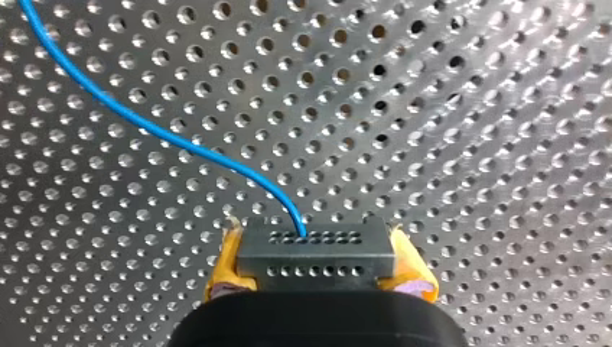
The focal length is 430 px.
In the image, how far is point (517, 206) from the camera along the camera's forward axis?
0.874ft

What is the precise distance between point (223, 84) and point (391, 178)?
115 mm

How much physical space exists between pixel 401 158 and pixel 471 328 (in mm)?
143

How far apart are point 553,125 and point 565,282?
0.371 feet

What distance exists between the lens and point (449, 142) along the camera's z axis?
252mm

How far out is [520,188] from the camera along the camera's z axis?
0.261m

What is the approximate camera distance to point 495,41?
225 millimetres

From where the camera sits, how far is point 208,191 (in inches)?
11.13

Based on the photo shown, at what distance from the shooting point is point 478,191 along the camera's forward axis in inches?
10.42

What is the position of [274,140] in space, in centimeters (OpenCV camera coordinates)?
(-2.0, -2.7, 26.2)

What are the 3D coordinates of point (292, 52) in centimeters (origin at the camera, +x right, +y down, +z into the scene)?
(-0.9, -7.3, 23.8)

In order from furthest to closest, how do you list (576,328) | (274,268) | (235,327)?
1. (576,328)
2. (274,268)
3. (235,327)

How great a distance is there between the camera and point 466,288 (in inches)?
11.77

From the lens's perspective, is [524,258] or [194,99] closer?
[194,99]

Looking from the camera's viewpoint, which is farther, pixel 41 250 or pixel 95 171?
pixel 41 250

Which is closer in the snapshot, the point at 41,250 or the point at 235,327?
the point at 235,327

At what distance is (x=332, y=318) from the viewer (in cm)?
7.9

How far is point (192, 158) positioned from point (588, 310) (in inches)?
11.18

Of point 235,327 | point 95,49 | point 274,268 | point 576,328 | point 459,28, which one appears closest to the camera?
point 235,327

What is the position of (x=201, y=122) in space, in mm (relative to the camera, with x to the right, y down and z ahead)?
(-64, -38, 261)

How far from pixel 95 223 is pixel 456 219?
24.3 centimetres

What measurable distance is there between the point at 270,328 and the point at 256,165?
7.84 inches

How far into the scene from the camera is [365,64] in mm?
237
